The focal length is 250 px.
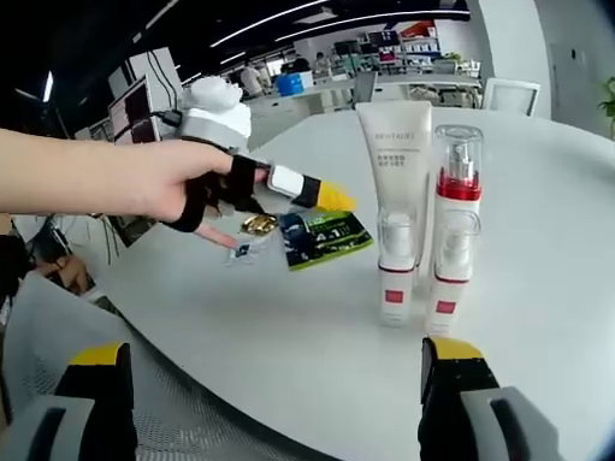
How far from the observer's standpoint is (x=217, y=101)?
7.67 inches

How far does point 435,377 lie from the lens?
70 millimetres

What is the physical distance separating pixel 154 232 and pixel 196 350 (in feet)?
1.289

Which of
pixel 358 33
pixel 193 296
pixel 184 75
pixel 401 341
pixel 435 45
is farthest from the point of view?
pixel 184 75

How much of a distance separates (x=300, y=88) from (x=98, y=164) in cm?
292.6

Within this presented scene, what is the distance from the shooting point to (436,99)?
3.283 meters

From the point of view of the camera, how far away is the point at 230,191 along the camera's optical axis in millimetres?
231

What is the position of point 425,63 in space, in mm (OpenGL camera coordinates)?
(2308, 3065, -3593)

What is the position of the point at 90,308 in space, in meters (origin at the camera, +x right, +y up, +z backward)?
(-0.313, -0.117, -0.257)

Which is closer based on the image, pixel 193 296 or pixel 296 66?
pixel 193 296

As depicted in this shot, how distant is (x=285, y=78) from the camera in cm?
245.4

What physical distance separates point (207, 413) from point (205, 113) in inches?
11.02

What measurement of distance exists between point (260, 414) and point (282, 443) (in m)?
0.034

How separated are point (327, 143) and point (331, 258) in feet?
1.626

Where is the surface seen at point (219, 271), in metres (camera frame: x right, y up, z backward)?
(-0.128, -0.061, -0.353)

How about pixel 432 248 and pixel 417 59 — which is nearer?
pixel 432 248

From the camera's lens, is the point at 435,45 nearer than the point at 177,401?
No

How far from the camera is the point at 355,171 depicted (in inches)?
20.59

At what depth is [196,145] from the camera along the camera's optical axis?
183 mm

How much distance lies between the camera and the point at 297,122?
2.599 meters

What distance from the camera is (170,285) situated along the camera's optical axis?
34.9 cm

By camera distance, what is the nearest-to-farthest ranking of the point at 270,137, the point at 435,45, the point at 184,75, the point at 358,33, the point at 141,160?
the point at 141,160 → the point at 270,137 → the point at 435,45 → the point at 358,33 → the point at 184,75

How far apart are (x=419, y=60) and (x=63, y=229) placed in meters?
5.545
